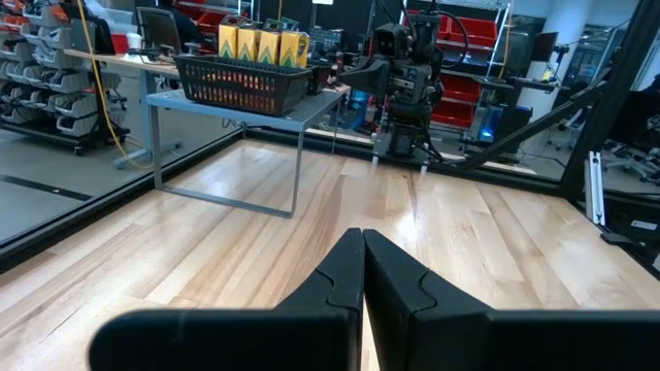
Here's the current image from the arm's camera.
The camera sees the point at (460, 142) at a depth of 3.68 metres.
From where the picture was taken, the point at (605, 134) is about 0.63 metres away.
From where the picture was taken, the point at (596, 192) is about 0.63 metres away.
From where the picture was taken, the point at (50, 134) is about 2.42 metres away.
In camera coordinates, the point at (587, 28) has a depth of 3.78 metres.
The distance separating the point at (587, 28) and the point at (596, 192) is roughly 4.38 metres.
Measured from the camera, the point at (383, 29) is 0.56 metres away.
